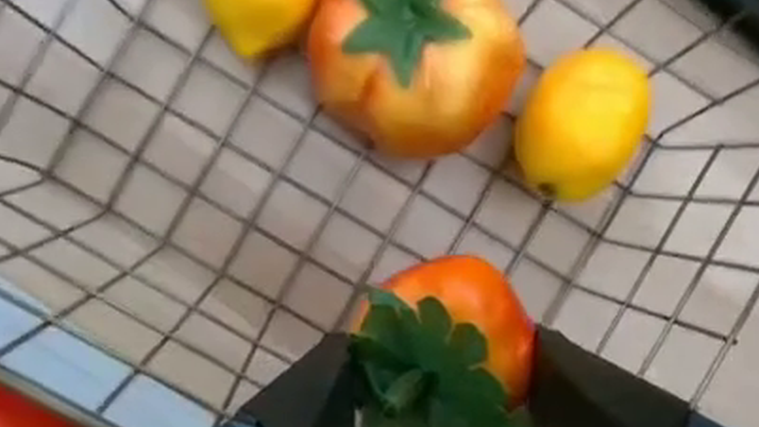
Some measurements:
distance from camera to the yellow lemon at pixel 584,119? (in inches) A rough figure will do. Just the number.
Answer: 9
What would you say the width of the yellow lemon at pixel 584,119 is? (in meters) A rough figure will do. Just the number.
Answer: 0.04
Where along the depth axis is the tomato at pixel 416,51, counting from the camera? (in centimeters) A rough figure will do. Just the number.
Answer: 21
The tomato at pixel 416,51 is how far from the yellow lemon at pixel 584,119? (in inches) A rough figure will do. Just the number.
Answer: 3
